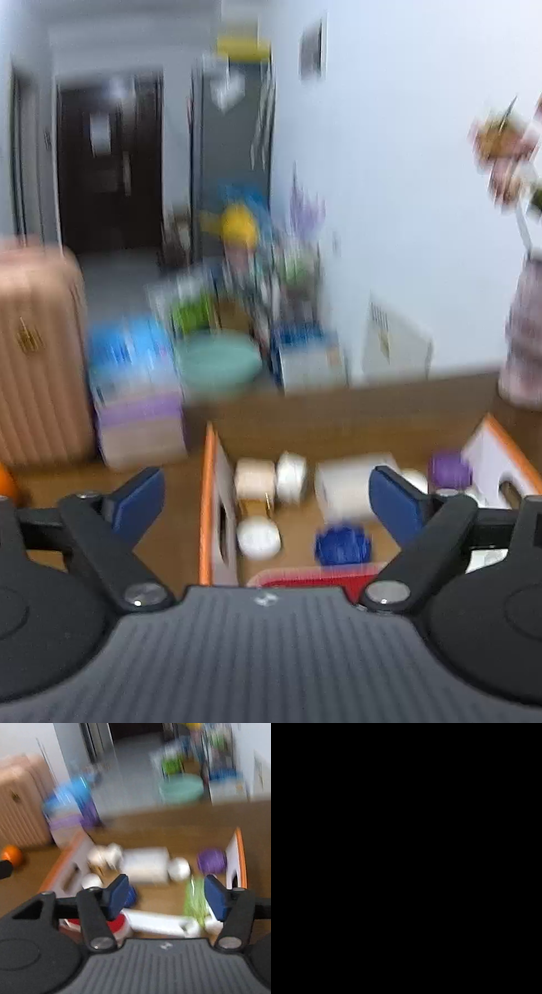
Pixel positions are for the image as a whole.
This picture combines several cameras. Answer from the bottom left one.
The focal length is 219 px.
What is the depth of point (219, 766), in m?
1.960
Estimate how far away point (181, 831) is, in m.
0.413
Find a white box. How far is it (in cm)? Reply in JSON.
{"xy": [146, 865], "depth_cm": 38.9}
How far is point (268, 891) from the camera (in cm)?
34.6
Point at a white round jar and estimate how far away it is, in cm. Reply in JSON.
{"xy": [179, 869], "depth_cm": 40.3}
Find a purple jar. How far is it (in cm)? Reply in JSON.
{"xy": [212, 861], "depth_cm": 40.1}
